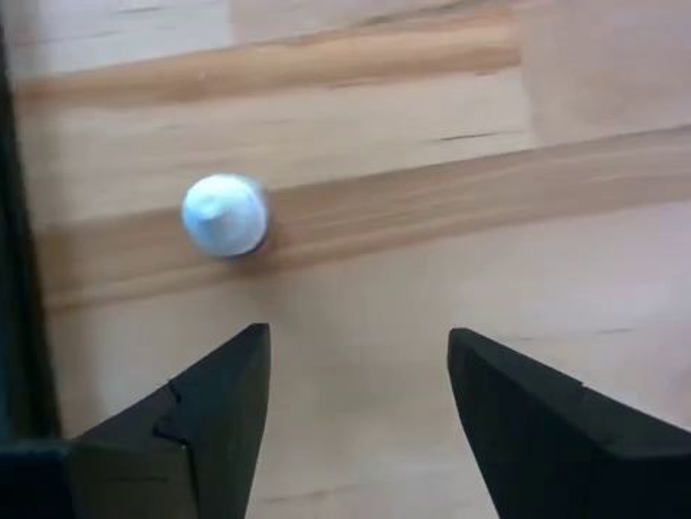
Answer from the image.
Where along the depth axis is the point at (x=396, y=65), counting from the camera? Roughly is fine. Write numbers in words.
fourteen centimetres
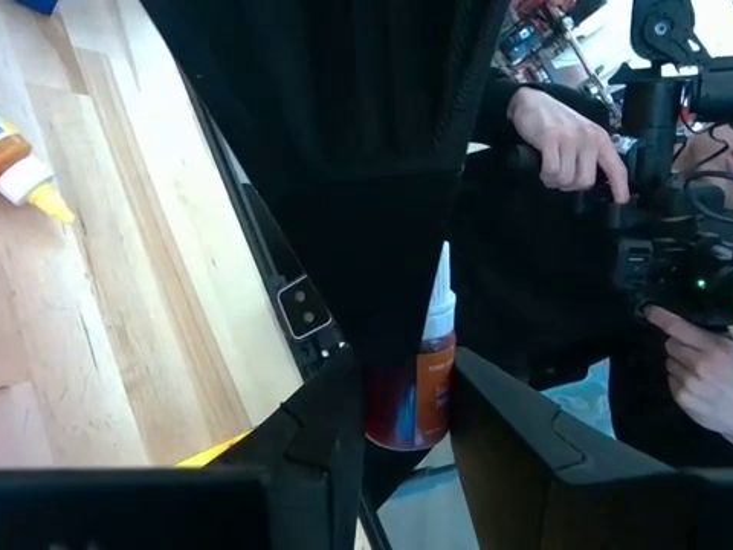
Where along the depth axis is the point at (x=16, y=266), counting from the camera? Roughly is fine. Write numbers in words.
twenty-seven centimetres
